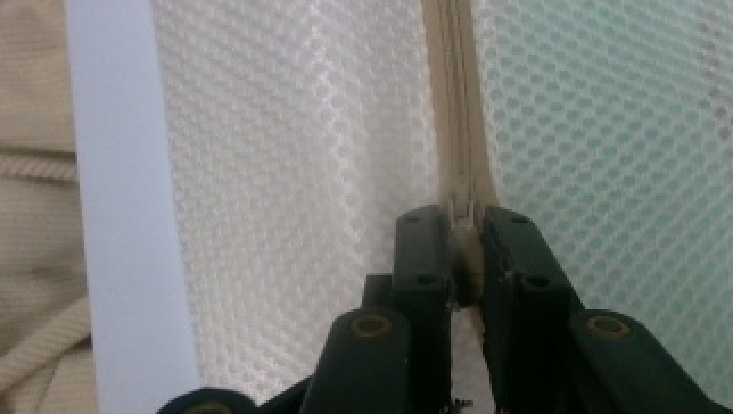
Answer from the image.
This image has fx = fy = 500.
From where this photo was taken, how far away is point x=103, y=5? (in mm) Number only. 146
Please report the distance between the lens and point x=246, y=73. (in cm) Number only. 13.7
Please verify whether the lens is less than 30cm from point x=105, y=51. yep
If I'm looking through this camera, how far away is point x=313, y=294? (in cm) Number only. 12.9
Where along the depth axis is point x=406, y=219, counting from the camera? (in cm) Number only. 10.1
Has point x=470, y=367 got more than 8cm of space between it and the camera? yep
